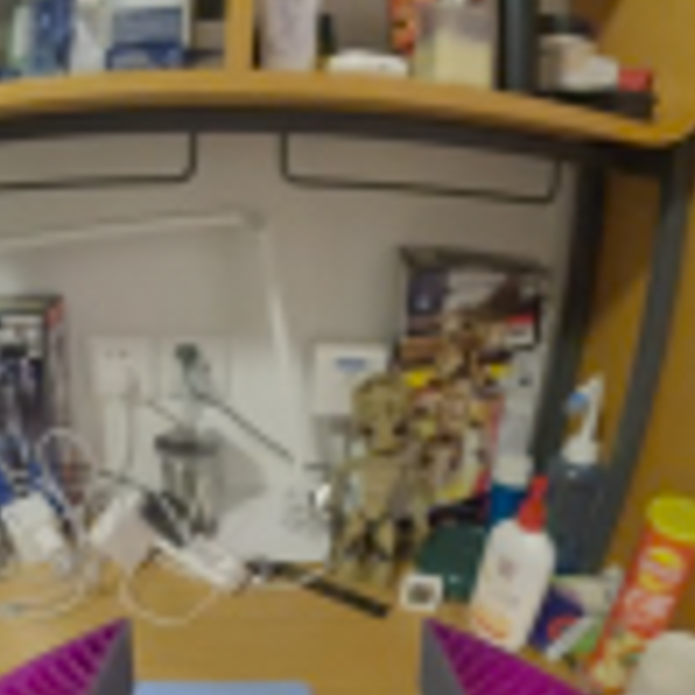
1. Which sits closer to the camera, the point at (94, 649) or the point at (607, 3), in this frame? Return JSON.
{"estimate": "point at (94, 649)"}
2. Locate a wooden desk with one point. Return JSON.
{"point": [270, 642]}
